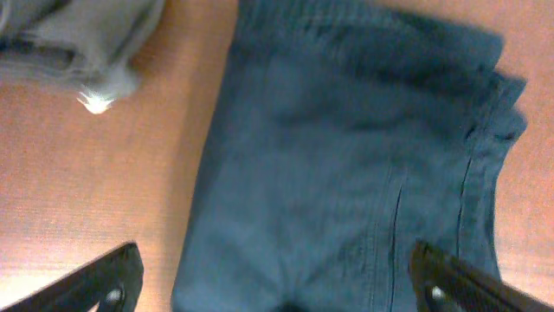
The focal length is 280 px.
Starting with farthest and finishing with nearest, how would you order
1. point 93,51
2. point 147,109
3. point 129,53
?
point 147,109, point 129,53, point 93,51

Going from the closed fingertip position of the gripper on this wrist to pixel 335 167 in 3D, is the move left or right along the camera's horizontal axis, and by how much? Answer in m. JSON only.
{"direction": "right", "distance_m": 0.043}

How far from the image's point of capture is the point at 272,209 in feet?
0.645

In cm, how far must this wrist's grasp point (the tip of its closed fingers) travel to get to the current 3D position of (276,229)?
10.4

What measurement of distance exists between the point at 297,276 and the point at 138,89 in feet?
0.592

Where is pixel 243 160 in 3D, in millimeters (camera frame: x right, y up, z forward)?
(-23, -3, 195)

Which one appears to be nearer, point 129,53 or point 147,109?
point 129,53

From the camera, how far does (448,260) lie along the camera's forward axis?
76mm

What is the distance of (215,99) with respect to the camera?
0.712 ft

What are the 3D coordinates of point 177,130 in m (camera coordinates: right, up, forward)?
(-0.076, 0.020, 0.214)

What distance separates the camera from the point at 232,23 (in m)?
0.218

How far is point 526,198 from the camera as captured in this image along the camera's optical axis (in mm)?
258

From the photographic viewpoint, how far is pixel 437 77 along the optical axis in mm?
221

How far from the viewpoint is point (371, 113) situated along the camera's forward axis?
0.689 ft

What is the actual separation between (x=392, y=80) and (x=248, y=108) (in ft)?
0.372

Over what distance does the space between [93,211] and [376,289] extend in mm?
219

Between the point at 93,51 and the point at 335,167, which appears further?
the point at 335,167

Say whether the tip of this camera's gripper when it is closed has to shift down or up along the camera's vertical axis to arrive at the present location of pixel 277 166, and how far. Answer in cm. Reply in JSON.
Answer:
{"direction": "up", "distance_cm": 2.6}

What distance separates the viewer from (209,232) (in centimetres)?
18.9

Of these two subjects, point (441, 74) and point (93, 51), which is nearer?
point (93, 51)

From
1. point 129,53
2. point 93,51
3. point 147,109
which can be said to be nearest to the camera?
point 93,51

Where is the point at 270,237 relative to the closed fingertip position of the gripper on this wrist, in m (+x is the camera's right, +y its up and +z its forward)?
(-0.004, -0.023, 0.102)

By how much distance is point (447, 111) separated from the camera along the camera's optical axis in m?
0.221

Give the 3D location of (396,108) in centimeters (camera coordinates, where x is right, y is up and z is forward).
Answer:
(9.1, 3.6, 21.4)

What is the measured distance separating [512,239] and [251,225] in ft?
0.800

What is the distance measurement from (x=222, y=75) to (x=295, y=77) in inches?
2.27
